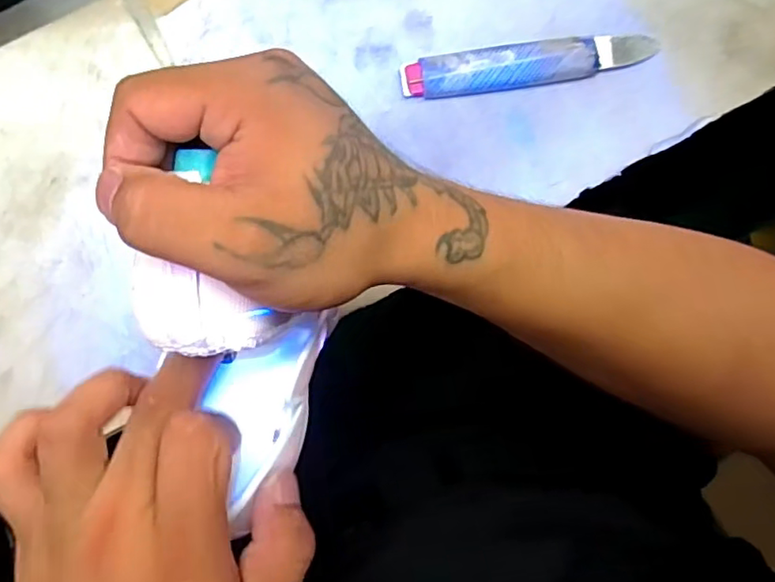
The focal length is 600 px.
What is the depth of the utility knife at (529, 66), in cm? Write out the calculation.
Opposite edges: (401, 82), (657, 46)
Actual size across the view ≈ 17.0 cm
Size in the image = √((657 − 401)² + (82 − 46)²) = 259 px
Distance = focal length × actual size ÷ size in the image = 600 × 17.0 ÷ 259 = 39.4 cm
